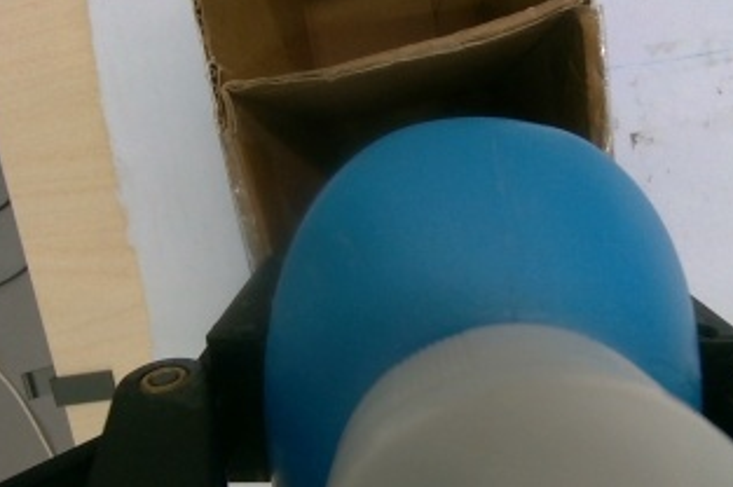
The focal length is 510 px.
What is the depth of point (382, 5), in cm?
27.6
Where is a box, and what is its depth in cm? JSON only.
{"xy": [303, 76], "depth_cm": 12.8}
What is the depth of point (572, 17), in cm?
12.7
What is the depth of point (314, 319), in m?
0.083
